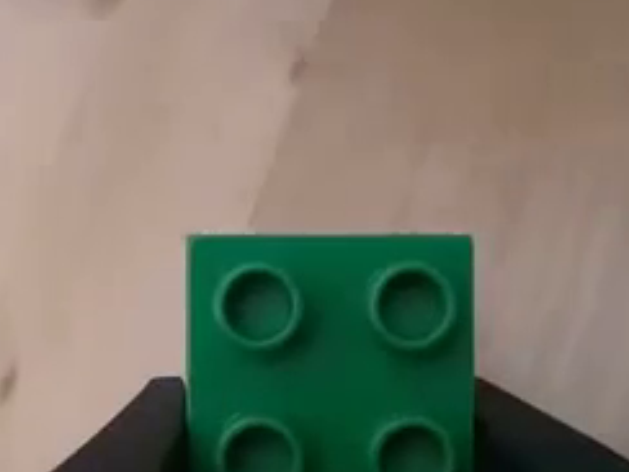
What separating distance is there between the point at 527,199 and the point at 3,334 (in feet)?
0.334

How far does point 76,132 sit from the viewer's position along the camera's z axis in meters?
0.172

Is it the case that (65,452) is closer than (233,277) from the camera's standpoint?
No

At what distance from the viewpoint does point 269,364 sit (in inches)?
3.44

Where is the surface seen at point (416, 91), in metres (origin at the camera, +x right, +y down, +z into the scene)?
(0.018, -0.026, 0.159)

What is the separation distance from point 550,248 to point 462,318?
0.059 meters

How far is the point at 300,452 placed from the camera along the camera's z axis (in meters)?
0.084

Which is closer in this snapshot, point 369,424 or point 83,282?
point 369,424

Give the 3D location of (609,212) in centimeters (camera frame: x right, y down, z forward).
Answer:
(4.8, -0.4, 14.4)

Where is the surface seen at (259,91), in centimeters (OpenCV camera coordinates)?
(-1.1, -2.8, 16.6)

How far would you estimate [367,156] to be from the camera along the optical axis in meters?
0.156

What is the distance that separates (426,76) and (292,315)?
0.085m

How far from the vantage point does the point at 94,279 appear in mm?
160

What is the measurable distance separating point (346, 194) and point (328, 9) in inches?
1.57

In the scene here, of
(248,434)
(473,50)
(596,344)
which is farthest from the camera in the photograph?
(473,50)

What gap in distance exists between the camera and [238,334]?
8.7 centimetres

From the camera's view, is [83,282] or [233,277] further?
[83,282]

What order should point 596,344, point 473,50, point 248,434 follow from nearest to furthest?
point 248,434 → point 596,344 → point 473,50

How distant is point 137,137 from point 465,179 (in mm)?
65

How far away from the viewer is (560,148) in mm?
149

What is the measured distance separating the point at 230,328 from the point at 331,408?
0.013 m

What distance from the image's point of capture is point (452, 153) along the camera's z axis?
153 mm

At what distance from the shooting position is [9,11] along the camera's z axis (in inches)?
7.40
